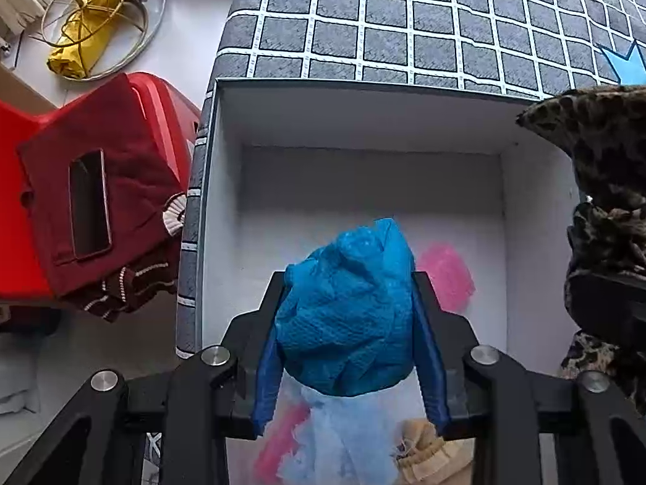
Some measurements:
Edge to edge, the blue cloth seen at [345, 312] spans 3 centimetres.
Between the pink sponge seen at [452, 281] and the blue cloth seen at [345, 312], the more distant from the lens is the pink sponge.
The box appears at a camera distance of 27 centimetres.
